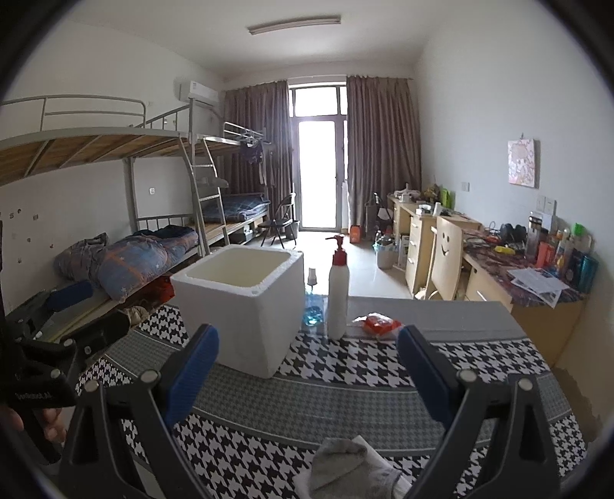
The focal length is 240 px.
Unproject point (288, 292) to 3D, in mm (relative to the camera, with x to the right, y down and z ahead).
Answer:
(-31, 48, 371)

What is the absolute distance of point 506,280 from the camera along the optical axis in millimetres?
605

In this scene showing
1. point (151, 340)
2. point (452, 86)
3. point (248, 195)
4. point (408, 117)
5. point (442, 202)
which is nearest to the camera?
point (151, 340)

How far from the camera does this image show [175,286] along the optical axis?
325 mm

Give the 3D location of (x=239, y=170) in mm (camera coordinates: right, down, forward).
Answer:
(-1181, -1595, 3765)

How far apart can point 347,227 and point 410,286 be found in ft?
6.859

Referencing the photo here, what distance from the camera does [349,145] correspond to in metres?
3.326

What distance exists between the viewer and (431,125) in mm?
2473

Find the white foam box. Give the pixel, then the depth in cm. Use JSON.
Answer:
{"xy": [245, 303], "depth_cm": 28.5}

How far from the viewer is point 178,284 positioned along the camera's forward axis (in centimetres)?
32.2

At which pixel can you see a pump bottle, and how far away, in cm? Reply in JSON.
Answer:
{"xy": [338, 295], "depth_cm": 40.2}

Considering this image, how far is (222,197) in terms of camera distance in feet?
12.416

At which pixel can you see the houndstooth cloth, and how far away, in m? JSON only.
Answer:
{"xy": [365, 368], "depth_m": 0.358}

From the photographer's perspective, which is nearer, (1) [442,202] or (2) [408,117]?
(1) [442,202]

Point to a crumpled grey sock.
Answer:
(345,466)

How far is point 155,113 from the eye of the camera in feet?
6.824

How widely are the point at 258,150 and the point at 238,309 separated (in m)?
2.959

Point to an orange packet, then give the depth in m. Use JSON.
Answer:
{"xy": [381, 324], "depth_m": 0.429}

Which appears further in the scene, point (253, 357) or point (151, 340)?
point (151, 340)

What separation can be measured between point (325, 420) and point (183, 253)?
6.015 feet

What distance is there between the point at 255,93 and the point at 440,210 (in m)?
3.535

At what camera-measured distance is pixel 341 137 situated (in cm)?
343.9
